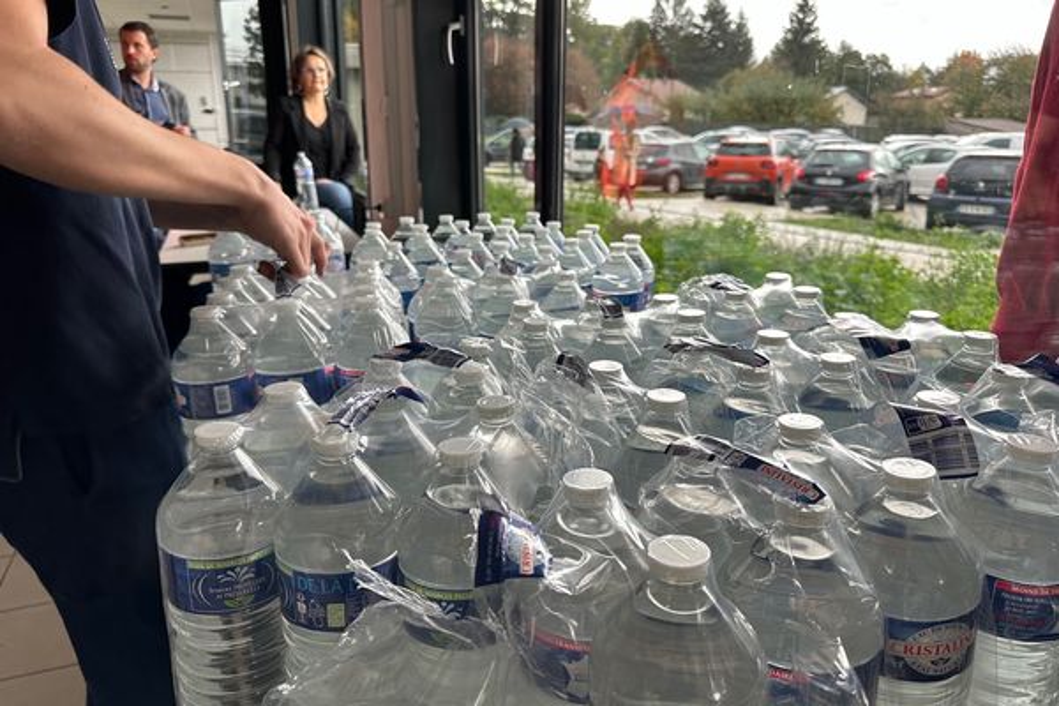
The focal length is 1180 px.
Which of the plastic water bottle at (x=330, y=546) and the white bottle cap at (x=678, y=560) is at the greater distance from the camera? plastic water bottle
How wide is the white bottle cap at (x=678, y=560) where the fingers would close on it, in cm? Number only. 3.2
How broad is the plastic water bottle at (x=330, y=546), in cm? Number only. 7.7
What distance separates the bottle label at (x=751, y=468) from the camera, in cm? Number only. 67.6
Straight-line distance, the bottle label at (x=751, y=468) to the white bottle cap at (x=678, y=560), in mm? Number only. 91
